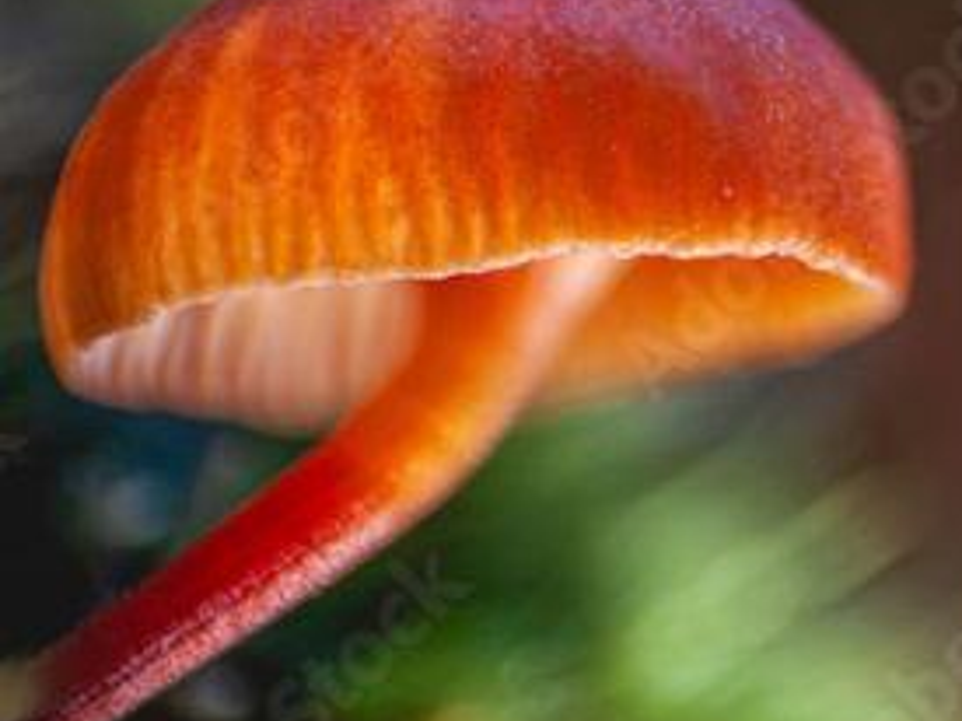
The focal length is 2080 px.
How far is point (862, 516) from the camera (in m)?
0.050
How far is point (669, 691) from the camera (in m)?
0.046
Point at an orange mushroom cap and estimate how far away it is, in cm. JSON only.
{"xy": [470, 169], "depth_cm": 4.1}
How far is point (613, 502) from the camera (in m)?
0.049
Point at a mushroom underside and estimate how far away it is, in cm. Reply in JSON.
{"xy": [390, 316], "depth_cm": 5.8}
